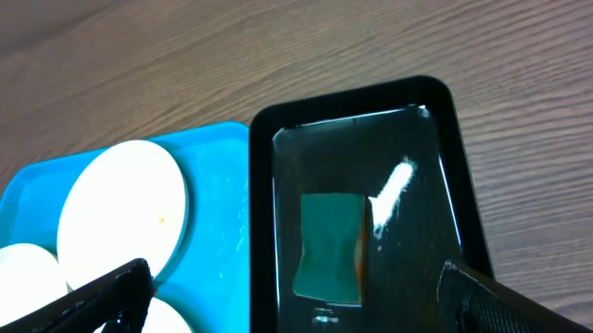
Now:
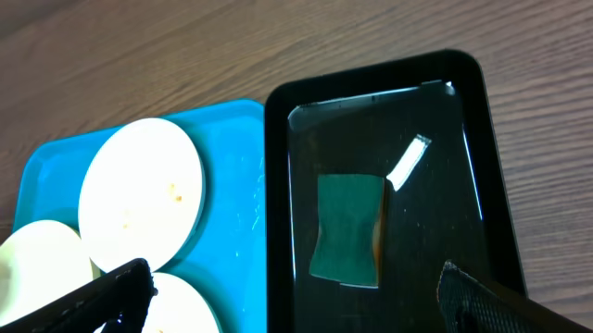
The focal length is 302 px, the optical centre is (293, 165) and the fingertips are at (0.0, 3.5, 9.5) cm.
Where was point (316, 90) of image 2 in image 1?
[300, 112]
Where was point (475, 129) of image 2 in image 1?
[449, 150]
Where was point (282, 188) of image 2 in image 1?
[266, 207]
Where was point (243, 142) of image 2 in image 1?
[228, 164]
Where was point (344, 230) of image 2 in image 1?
[326, 248]
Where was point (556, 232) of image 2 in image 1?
[527, 247]
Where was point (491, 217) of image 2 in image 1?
[467, 234]
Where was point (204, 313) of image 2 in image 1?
out of view
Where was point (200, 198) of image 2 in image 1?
[183, 219]
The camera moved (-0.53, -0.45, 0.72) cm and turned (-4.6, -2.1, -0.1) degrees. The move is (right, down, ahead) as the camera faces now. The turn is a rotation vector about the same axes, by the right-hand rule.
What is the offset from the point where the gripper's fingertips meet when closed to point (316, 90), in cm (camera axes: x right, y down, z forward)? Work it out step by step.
In image 1: (300, 112)
Lens distortion: small
With the camera's turn undone = (300, 112) rotated by (4.6, 2.1, 0.1) degrees = (311, 87)
Disparity in x = 311 - 316 = -5 px, too small to triangulate
Estimated depth: about 29.8 cm
Right of the camera = (x - centre x) * depth / focal length = (316 - 293) * 29.8 / 302 = 2.3 cm
Down from the camera = (y - centre y) * depth / focal length = (90 - 165) * 29.8 / 302 = -7.4 cm
Offset = (right, down, depth) - fingertips = (2.3, -7.4, 29.8) - (0.0, 3.5, 9.5) = (2.3, -10.9, 20.3) cm
If I closed now, would that point be between the fingertips? no
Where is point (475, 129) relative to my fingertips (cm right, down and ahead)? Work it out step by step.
In image 1: (449, 150)
Lens distortion: small, but there's too little parallax to triangulate reliably
Estimated depth: about 25.1 cm
Right of the camera: about 15.3 cm
Down from the camera: about -3.0 cm
Offset = (right, down, depth) - fingertips = (15.3, -3.0, 25.1) - (0.0, 3.5, 9.5) = (15.3, -6.5, 15.6) cm
If I closed now, would that point be between the fingertips? no
